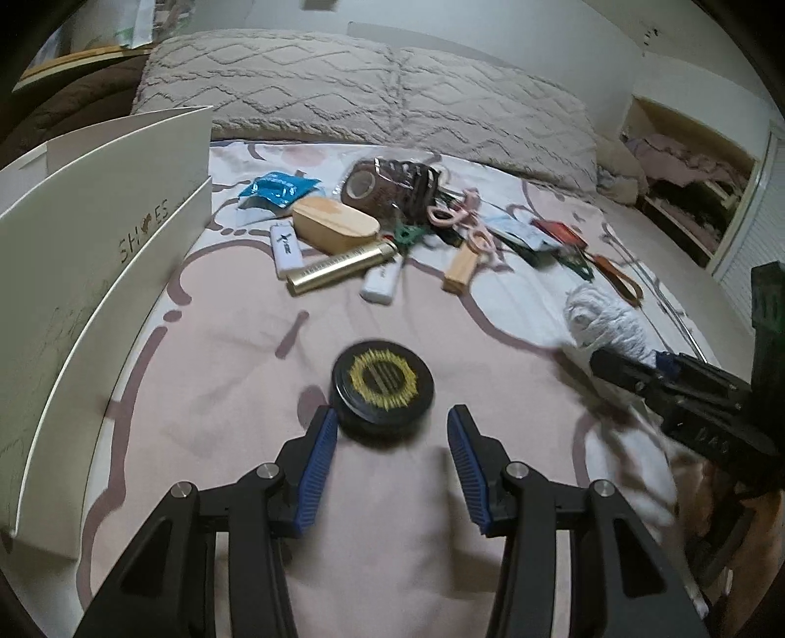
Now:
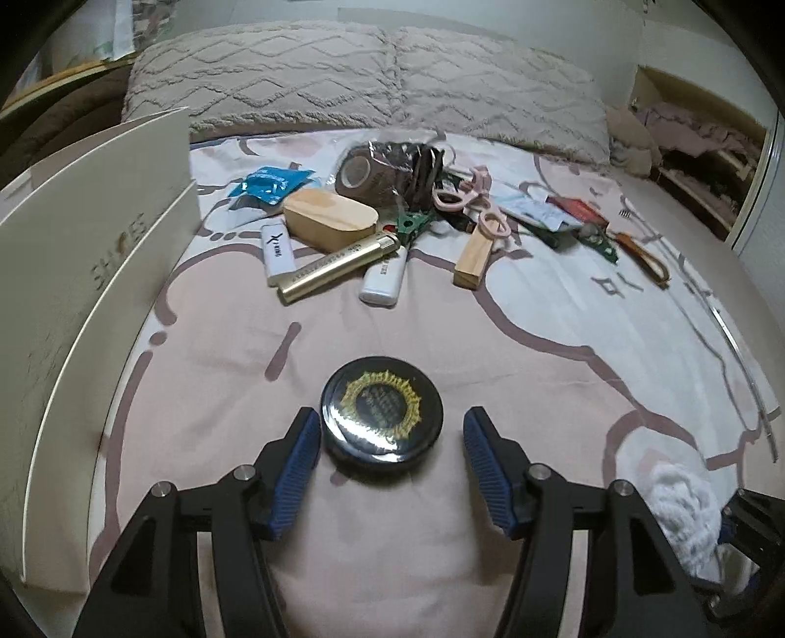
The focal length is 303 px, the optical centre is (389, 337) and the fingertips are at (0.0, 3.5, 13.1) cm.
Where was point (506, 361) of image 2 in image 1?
[487, 356]
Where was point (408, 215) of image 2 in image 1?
[405, 227]
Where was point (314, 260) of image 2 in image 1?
[321, 260]
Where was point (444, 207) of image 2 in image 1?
[437, 222]
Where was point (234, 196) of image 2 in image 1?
[244, 196]
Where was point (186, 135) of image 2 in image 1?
[208, 132]
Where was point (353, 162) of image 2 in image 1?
[359, 176]
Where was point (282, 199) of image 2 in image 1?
[291, 203]
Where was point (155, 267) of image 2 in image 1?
[171, 252]
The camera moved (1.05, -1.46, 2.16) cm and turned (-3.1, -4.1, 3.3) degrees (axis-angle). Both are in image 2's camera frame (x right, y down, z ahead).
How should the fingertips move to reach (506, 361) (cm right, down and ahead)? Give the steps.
Same point in image 1: (487, 356)
Lens distortion: small
Without the rotation = (487, 356) rotated by (3.1, 4.1, -3.3) degrees = (512, 333)
Shift in y = 333 - 361 = -28 px
Pixels from centre = 333 - 337 = -4 px
Depth = (focal length * move down - pixels from centre * move ahead) / shift = (303 * (-1.46) - (-4) * 2.16) / (-28) = (-442.38 - (-8.64)) / (-28) = -433.74 / (-28) = 15.5 cm
Right of the camera ~ 6.3 cm
Down from the camera ~ 1.3 cm
Offset = (right, down, depth) - fingertips = (6.3, 1.3, 15.5) - (0.0, 3.5, 13.1) = (6.3, -2.2, 2.4) cm
Between the fingers? no
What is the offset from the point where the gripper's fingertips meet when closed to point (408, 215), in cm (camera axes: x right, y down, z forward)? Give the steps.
Same point in image 1: (405, 227)
Lens distortion: small
Without the rotation = (405, 227) rotated by (3.1, 4.1, -3.3) degrees = (420, 206)
Shift in x = 420 - 408 = 12 px
Pixels from centre = 420 - 389 = 31 px
Depth = (focal length * move right - pixels from centre * move ahead) / shift = (303 * 1.05 - 31 * 2.16) / 12 = (318.15 - 66.96) / 12 = 251.19 / 12 = 20.9 cm
Right of the camera ~ 1.4 cm
Down from the camera ~ -8.9 cm
Offset = (right, down, depth) - fingertips = (1.4, -8.9, 20.9) - (0.0, 3.5, 13.1) = (1.4, -12.4, 7.8) cm
Between the fingers? no
